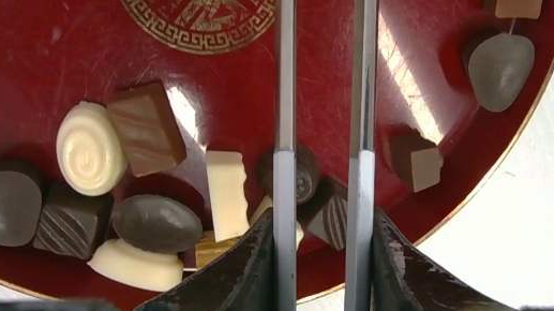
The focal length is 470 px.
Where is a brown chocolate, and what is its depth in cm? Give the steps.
Pixel: (140, 113)
Endpoints: (132, 90), (162, 170)
Size in pixels = √((162 - 132)² + (170 - 90)²) = 85 px
Physical size ≈ 3.4 cm
Depth = focal length · physical size / size in pixels = 470 · 3.4 / 85 = 18.8 cm
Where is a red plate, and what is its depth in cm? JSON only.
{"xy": [62, 35], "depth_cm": 18.2}
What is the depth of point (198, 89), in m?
0.20
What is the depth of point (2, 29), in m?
0.18
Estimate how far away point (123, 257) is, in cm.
19.5
